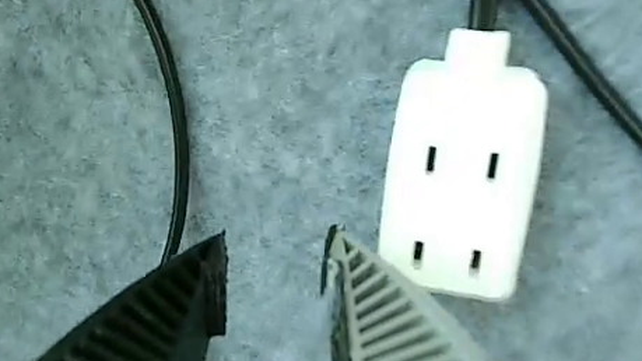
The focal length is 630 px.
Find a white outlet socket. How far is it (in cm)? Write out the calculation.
Location: (463, 177)
Edges: (441, 291), (487, 31)
Size in the image = sqrt((487 - 441)^2 + (291 - 31)^2) = 264 px
Physical size: about 5.4 cm
Distance from the camera = focal length * physical size / size in the image = 630 * 5.4 / 264 = 12.9 cm
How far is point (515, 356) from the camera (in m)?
0.162
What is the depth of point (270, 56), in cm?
15.3
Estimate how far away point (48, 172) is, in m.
0.183
